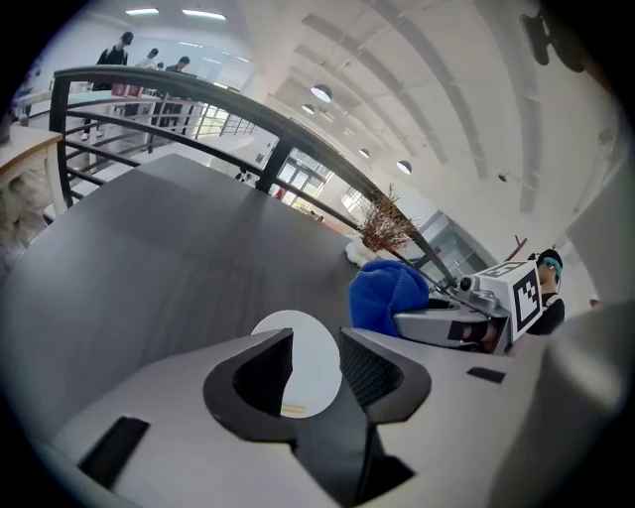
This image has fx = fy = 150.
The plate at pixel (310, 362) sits 0.204 m from the camera.
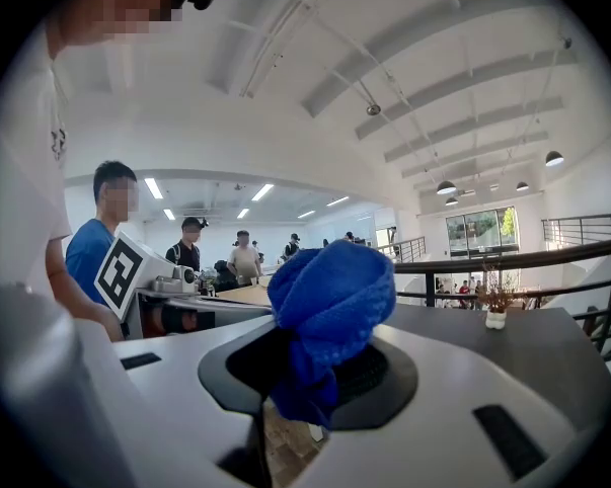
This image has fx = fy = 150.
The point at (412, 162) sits 3.844 m from the camera.
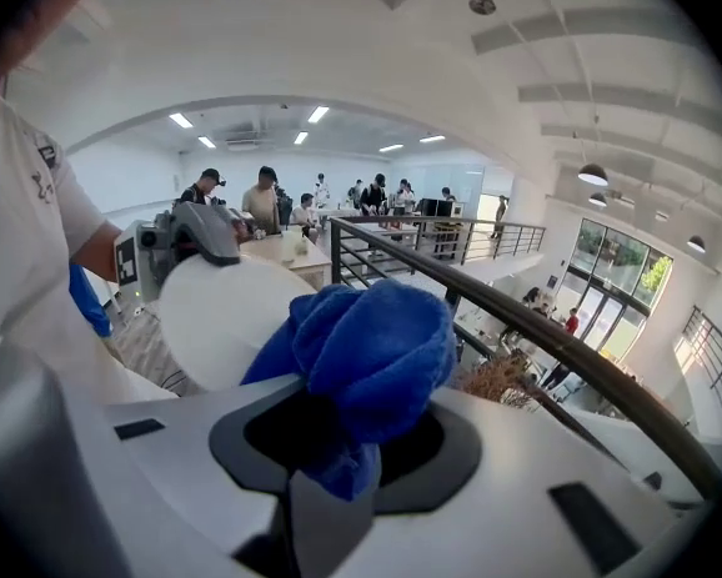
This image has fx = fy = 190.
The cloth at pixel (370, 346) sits 0.081 m from the camera.
